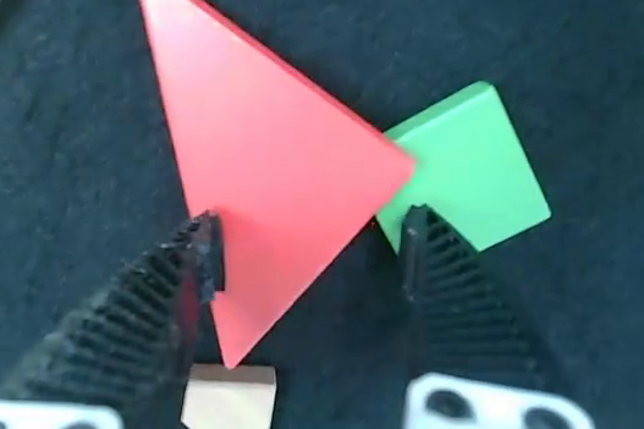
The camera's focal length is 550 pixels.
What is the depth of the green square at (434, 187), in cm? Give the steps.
Actual size ≈ 3.5 cm
Opposite edges: (376, 216), (520, 146)
Size in pixels = √((520 - 376)² + (216 - 146)²) = 160 px
Distance from the camera = focal length · actual size / size in pixels = 550 · 3.5 / 160 = 12.0 cm
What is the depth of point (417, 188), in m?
0.124
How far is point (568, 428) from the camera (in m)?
0.073
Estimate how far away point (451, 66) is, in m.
0.123
